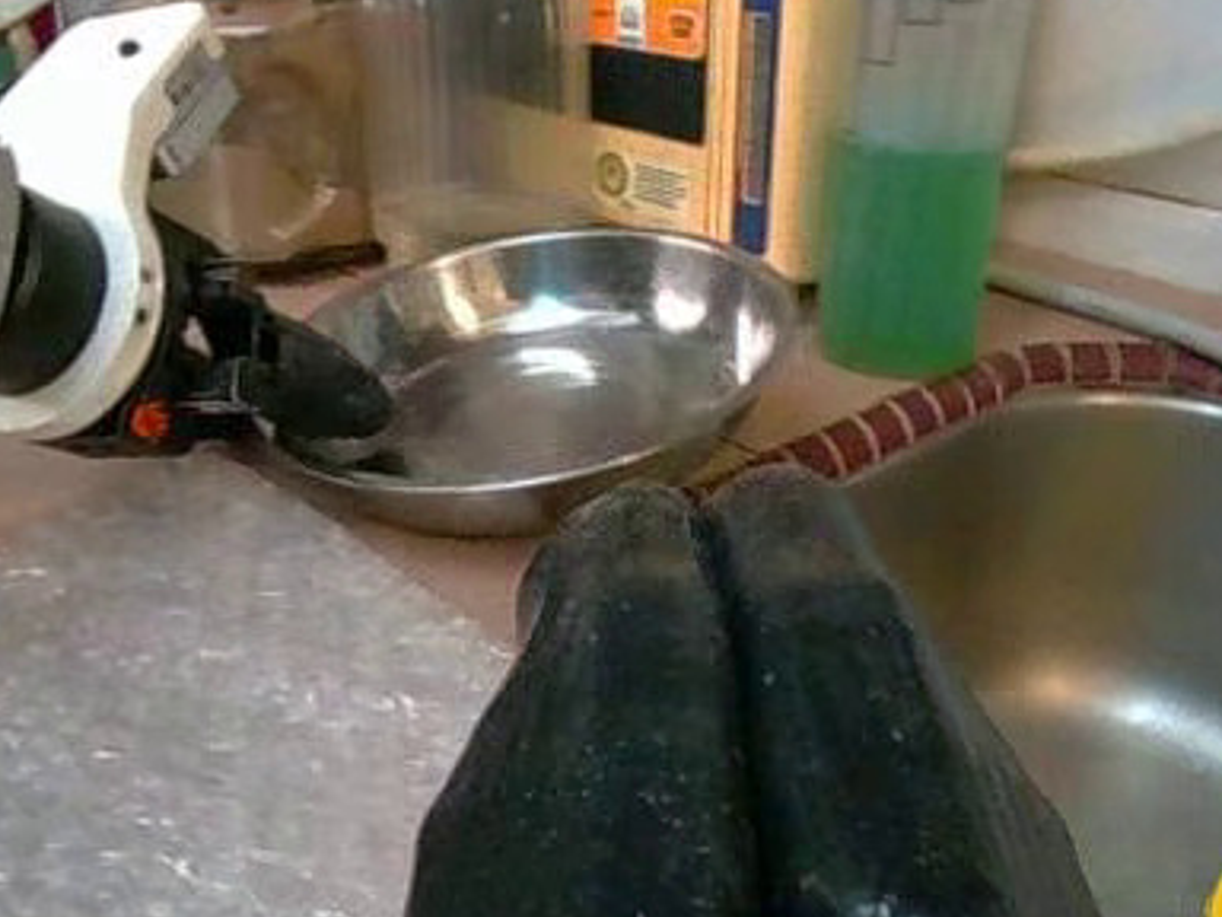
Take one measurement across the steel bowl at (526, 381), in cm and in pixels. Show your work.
True size ≈ 17.1 cm
Edge pixels: (285, 462), (789, 294)
Apparent size = √((789 − 285)² + (462 − 294)²) = 531 px
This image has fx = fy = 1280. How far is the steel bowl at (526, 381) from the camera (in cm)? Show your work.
Distance = focal length × true size ÷ apparent size = 1280 × 17.1 ÷ 531 = 41.2 cm
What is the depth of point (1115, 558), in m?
0.50
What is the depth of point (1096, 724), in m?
0.51
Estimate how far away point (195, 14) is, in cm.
33.8
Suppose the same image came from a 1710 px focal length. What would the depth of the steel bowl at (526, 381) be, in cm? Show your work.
Distance = focal length × true size ÷ apparent size = 1710 × 17.1 ÷ 531 = 55.1 cm
